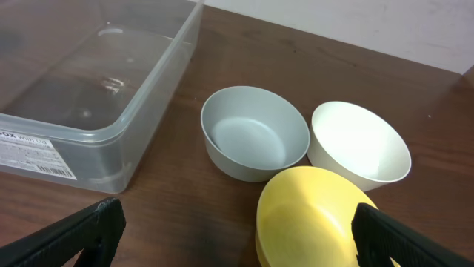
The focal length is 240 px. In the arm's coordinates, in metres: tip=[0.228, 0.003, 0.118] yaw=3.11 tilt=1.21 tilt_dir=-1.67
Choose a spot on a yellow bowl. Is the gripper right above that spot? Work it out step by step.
Yellow bowl: at (309, 199)
Spot straight below the gripper: below the picture
Error right in the picture ≈ 0.099 m
Error up in the picture ≈ 0.085 m
Picture right, in the arm's axes = (cos(yaw), sin(yaw)) = (cos(3.11), sin(3.11)) = (-1.000, 0.032)
Picture up, in the arm's axes = (-sin(yaw), cos(yaw)) = (-0.032, -1.000)
Move = error right × picture right + error up × picture up = 0.099 × (-1.000, 0.032) + 0.085 × (-0.032, -1.000) = (-0.102, -0.082) m
Target = tip + move = (0.228, 0.003) + (-0.102, -0.082) = (0.126, -0.079) m
Length of the move = √((-0.102)² + (-0.082)²) = 0.131 m
Lined up (within 0.02 m)? 0.131 ≥ 0.02, so no
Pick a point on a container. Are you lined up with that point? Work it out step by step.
Container: at (96, 54)
Spot straight below the gripper: below the picture
Error right in the picture ≈ -0.198 m
Error up in the picture ≈ 0.298 m
Picture right, in the arm's axes = (cos(yaw), sin(yaw)) = (cos(3.11), sin(3.11)) = (-1.000, 0.032)
Picture up, in the arm's axes = (-sin(yaw), cos(yaw)) = (-0.032, -1.000)
Move = error right × picture right + error up × picture up = -0.198 × (-1.000, 0.032) + 0.298 × (-0.032, -1.000) = (0.188, -0.304) m
Target = tip + move = (0.228, 0.003) + (0.188, -0.304) = (0.416, -0.301) m
Length of the move = √(0.188² + (-0.304)²) = 0.357 m
Lined up (within 0.02 m)? 0.357 ≥ 0.02, so no
